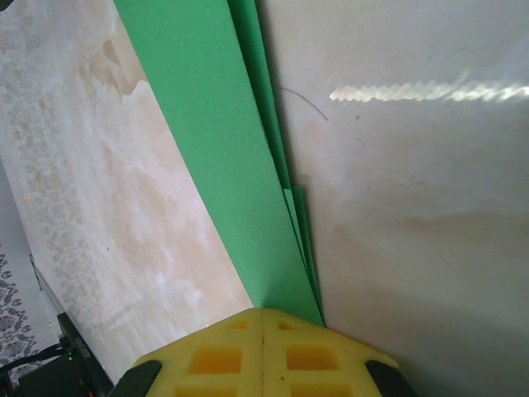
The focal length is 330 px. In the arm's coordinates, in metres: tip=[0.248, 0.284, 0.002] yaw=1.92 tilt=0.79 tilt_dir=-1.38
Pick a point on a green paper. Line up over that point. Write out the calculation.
Green paper: at (184, 40)
Going straight down, the gripper lands at: (267, 324)
Gap right in the picture ≈ -0.024 m
Gap up in the picture ≈ 0.076 m
Picture right, in the arm's axes = (cos(yaw), sin(yaw)) = (cos(1.92), sin(1.92)) = (-0.342, 0.940)
Picture up, in the arm's axes = (-sin(yaw), cos(yaw)) = (-0.940, -0.342)
Move = gap right × picture right + gap up × picture up = -0.024 × (-0.342, 0.940) + 0.076 × (-0.940, -0.342) = (-0.063, -0.049) m
Target = tip + move = (0.248, 0.284) + (-0.063, -0.049) = (0.185, 0.235) m
Length of the move = √((-0.063)² + (-0.049)²) = 0.080 m
Lined up already (within 0.02 m)? 0.080 ≥ 0.02, so no
